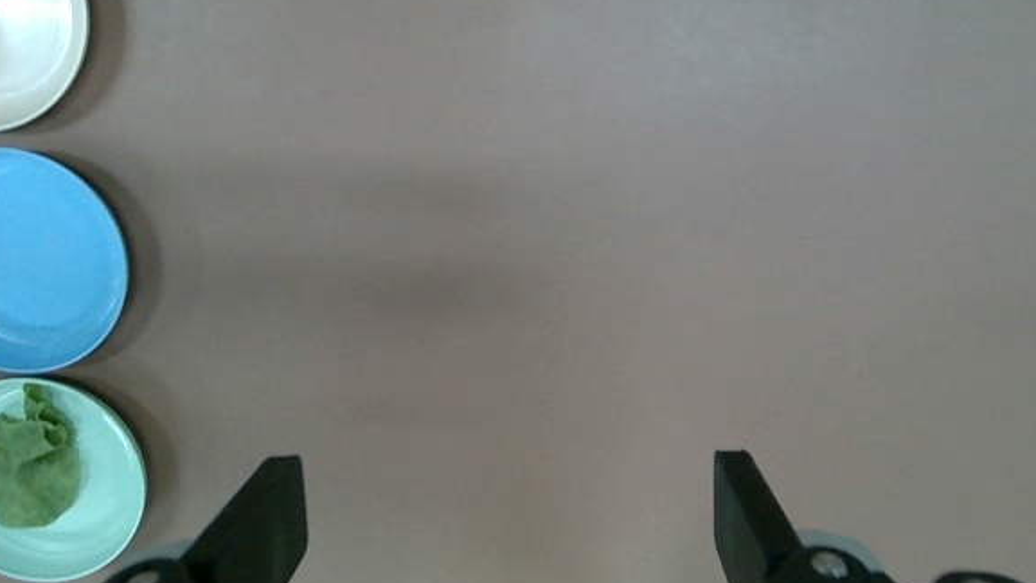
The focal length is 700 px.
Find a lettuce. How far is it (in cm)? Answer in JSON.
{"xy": [24, 468], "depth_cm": 62.5}
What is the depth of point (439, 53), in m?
0.58
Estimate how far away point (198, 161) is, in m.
0.60
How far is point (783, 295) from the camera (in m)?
0.61
